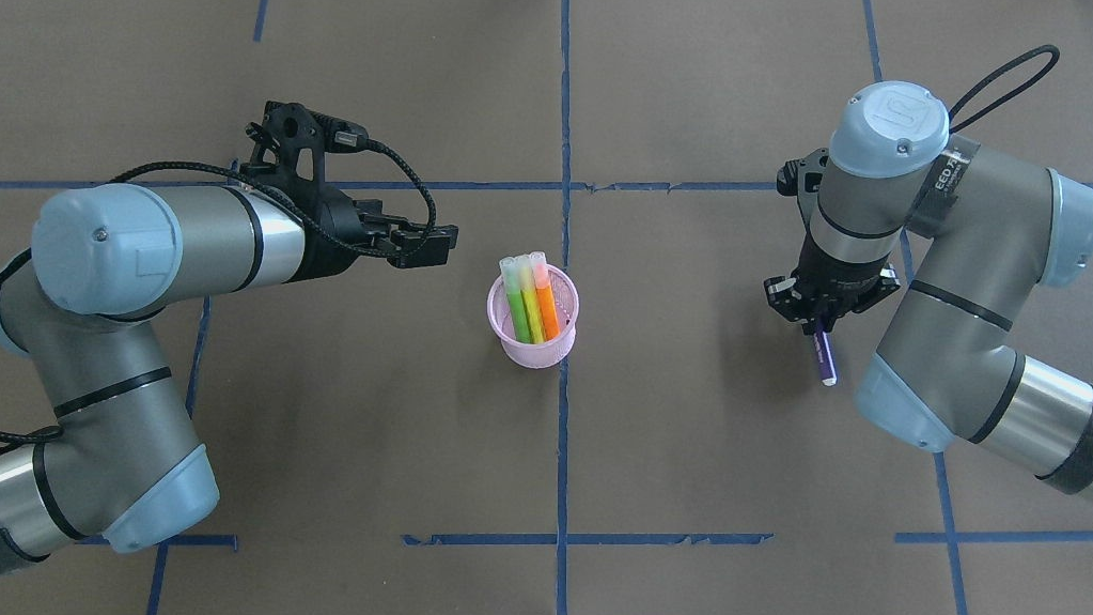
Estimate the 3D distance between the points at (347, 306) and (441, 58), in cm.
34.8
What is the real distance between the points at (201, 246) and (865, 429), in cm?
65.9
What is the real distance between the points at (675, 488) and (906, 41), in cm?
65.1
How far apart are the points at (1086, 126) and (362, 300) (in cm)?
90.8
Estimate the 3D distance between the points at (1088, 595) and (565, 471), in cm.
53.2
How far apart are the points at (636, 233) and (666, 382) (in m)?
0.181
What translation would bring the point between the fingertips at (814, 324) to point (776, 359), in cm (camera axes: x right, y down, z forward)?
-4.4, 3.9, -0.5
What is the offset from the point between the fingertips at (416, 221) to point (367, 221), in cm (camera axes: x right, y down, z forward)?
-2.1, 0.7, -9.2
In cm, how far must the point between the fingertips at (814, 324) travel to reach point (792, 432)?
12.2
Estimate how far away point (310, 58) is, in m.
0.960
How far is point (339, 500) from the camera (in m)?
0.766
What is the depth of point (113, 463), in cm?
49.3
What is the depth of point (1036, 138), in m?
0.933
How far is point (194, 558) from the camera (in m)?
0.742
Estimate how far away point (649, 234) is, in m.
0.884
